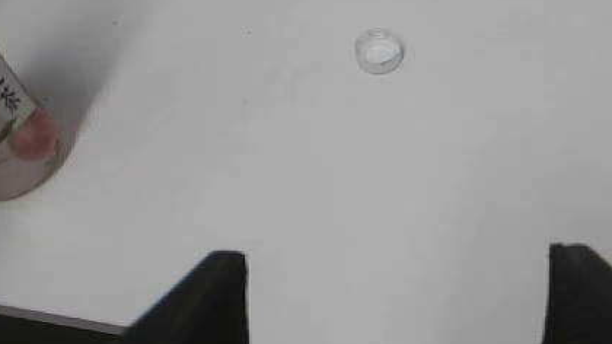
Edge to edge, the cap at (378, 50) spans 3.3 centimeters.
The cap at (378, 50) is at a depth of 47.0 centimeters.
